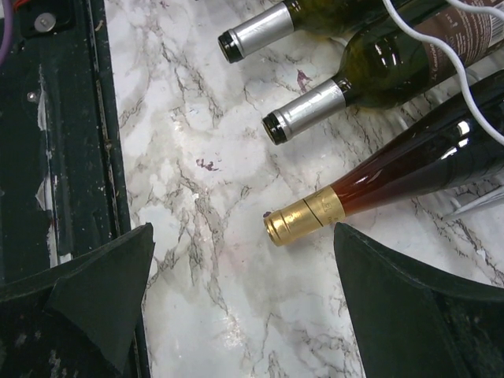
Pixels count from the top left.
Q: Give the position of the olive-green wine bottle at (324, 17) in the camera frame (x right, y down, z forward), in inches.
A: (2.5, -6.2, 11.0)
